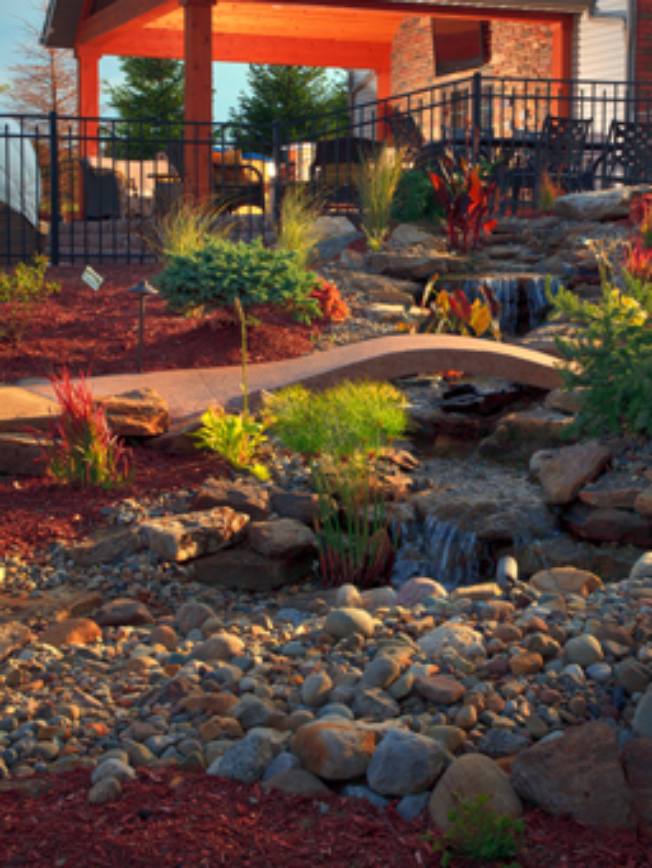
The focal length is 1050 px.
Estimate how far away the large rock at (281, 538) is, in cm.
459.8
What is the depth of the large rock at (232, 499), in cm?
482.4
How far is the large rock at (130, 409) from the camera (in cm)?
530.1
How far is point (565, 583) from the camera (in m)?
4.051
